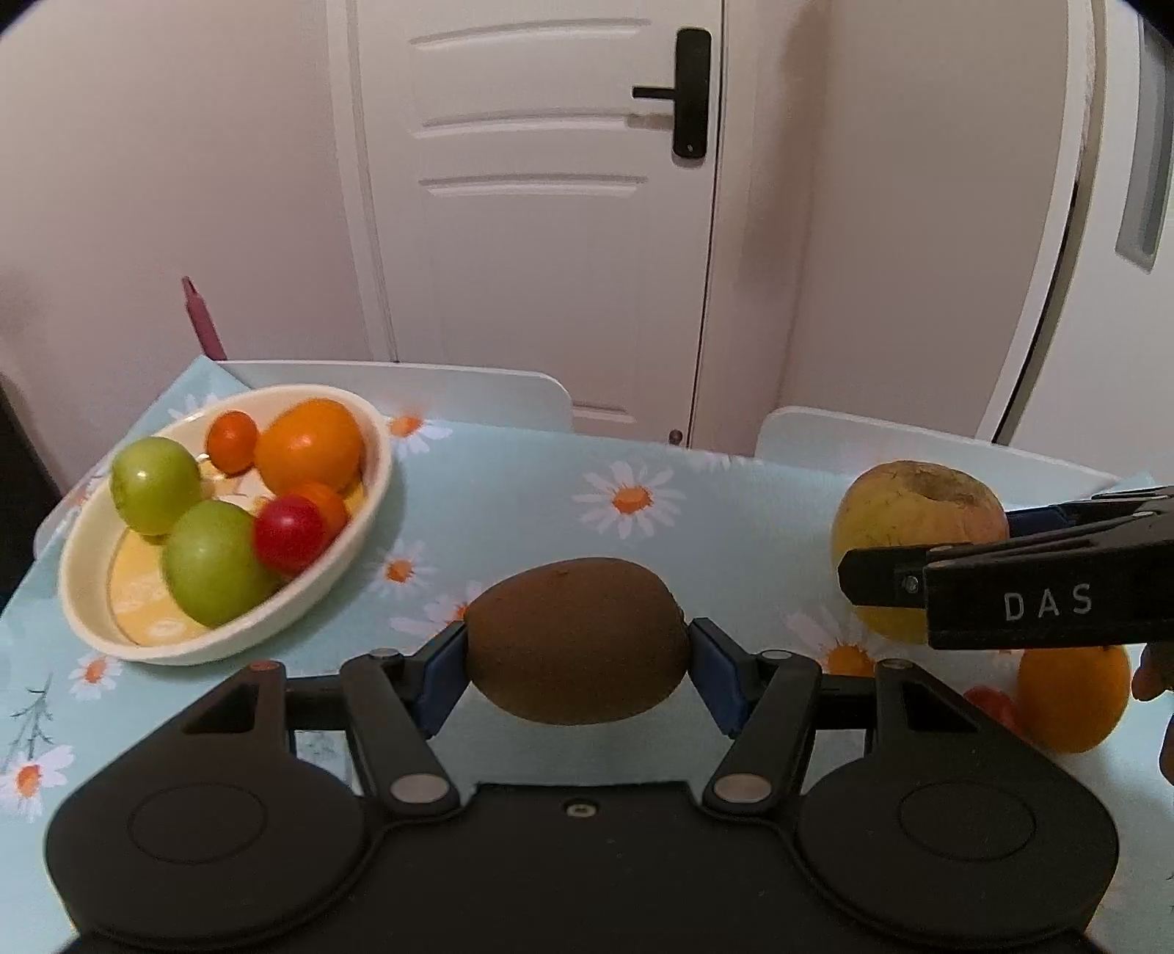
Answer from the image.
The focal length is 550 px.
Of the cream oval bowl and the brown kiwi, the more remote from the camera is the cream oval bowl.
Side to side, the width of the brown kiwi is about 55 mm.
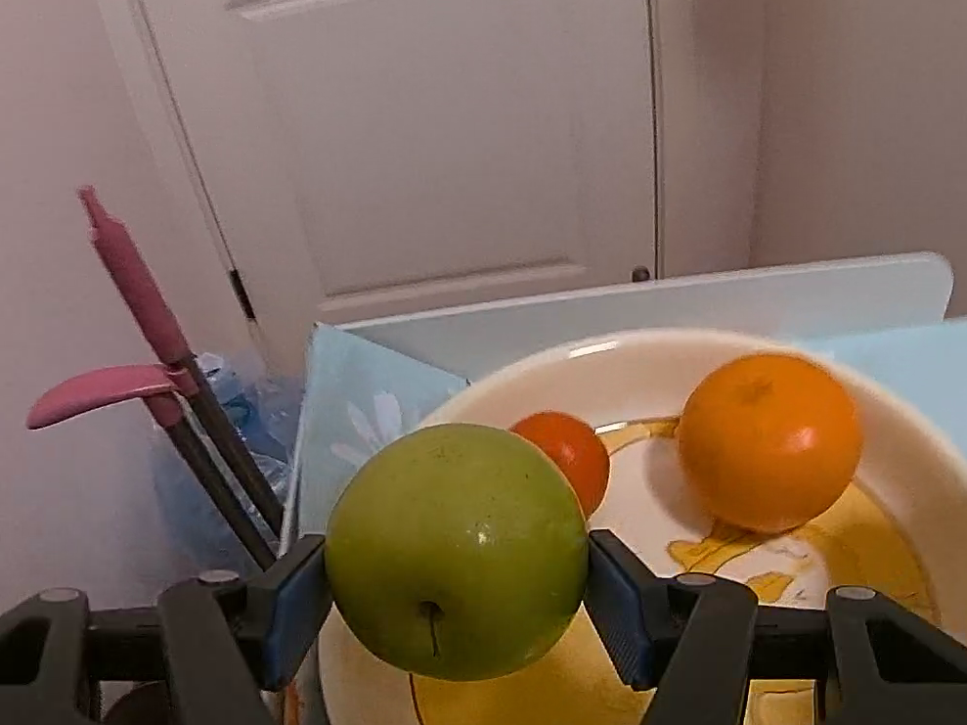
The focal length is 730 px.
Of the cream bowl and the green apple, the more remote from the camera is the cream bowl.
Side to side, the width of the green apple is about 49 mm.
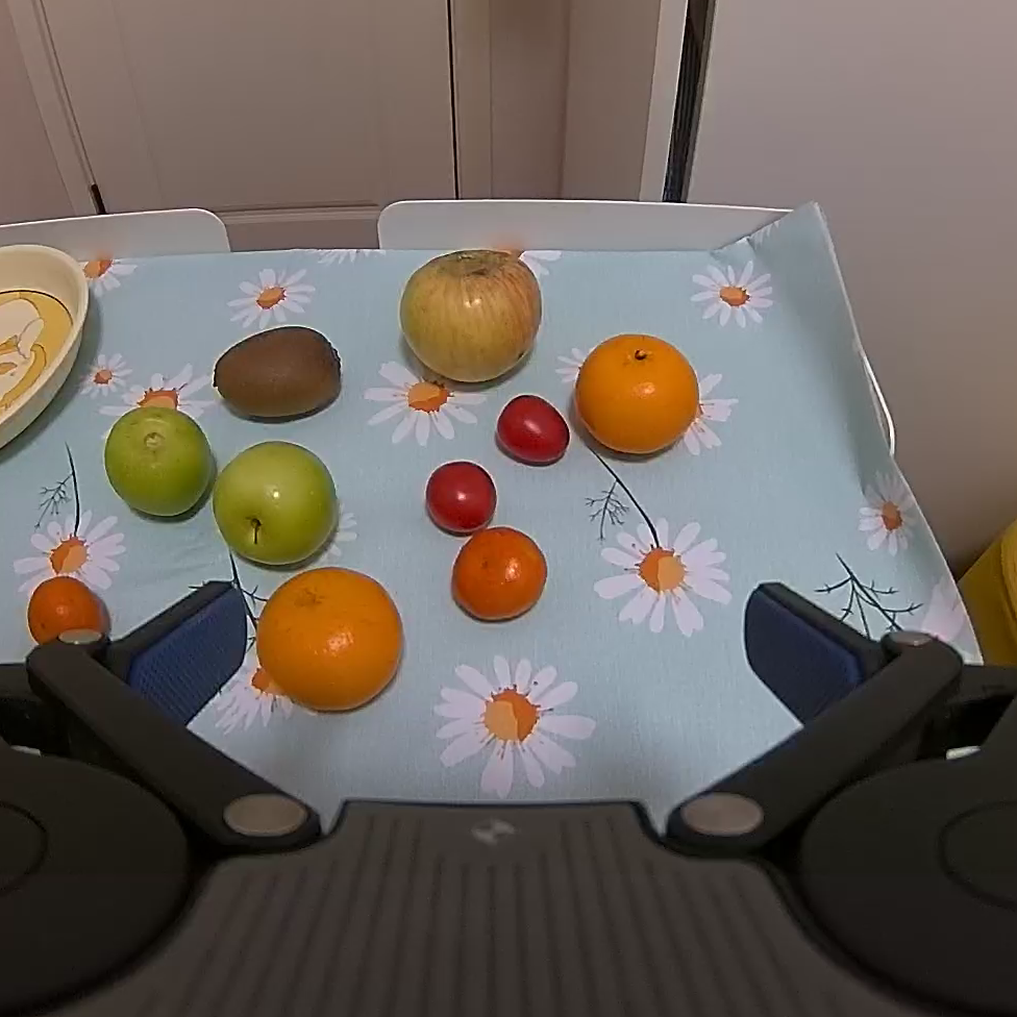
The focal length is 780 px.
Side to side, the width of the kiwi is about 66 mm.
